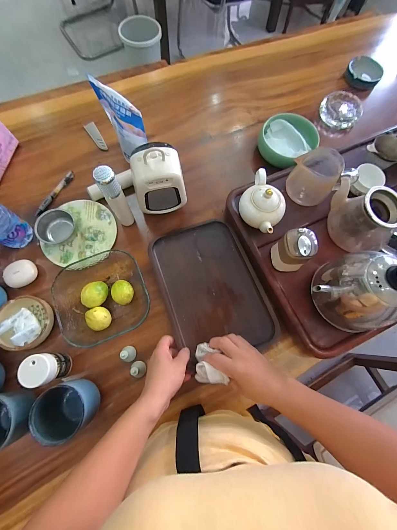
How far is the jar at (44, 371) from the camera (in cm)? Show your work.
Edge pixels: (16, 377), (71, 359)
Physical size parallel to the image plane ≈ 10.1 cm
Size in pixels = √((71 − 16)² + (377 − 359)²) = 58 px
Focal length ≈ 240 px
Distance = focal length × physical size / size in pixels = 240 × 10.1 / 58 = 41.8 cm
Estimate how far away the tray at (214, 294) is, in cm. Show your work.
Edge pixels: (216, 220), (255, 347)
Physical size parallel to the image plane ≈ 27.4 cm
Size in pixels = √((255 − 216)² + (347 − 220)²) = 133 px
Distance = focal length × physical size / size in pixels = 240 × 27.4 / 133 = 49.4 cm
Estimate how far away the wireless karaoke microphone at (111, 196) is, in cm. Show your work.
Edge pixels: (99, 166), (130, 226)
Physical size parallel to the image plane ≈ 13.6 cm
Size in pixels = √((130 − 99)² + (226 − 166)²) = 68 px
Distance = focal length × physical size / size in pixels = 240 × 13.6 / 68 = 48.0 cm
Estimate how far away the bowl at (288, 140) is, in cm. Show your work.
Edge pixels: (257, 140), (320, 140)
Physical size parallel to the image plane ≈ 15.8 cm
Size in pixels = 320 − 257 = 63 px
Distance = focal length × physical size / size in pixels = 240 × 15.8 / 63 = 60.2 cm
